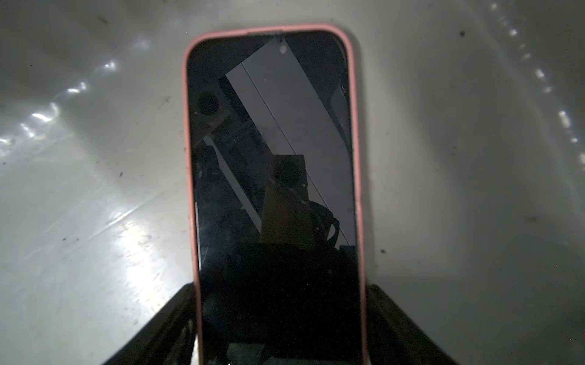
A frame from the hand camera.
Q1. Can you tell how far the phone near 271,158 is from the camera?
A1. about 91mm

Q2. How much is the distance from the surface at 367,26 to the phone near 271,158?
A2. about 76mm

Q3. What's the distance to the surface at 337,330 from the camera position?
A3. about 89mm

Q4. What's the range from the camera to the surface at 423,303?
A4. about 97mm

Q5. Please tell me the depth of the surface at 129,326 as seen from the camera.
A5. about 98mm

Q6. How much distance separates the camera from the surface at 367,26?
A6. about 99mm

